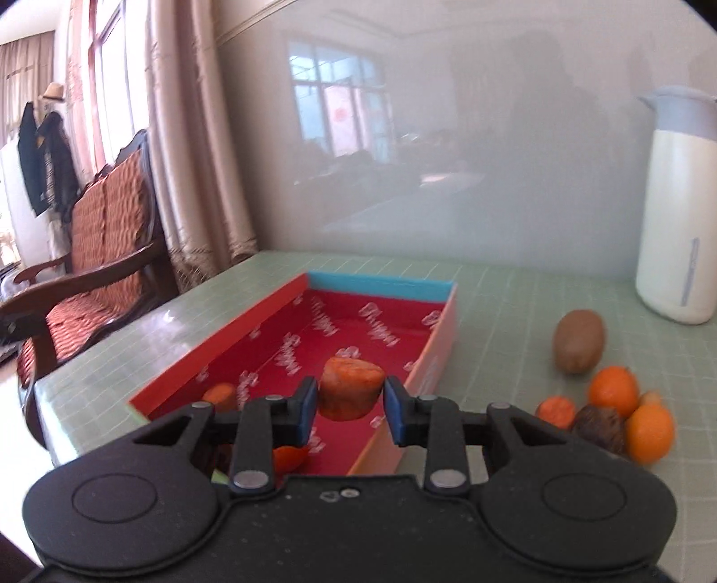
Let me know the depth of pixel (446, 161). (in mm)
446 mm

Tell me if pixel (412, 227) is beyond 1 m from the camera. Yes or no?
no

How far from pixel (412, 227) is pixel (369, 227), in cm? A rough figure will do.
8 cm

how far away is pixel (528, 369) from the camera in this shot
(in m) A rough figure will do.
0.25 m

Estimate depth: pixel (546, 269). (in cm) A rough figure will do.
42 cm

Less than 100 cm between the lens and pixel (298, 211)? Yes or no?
yes

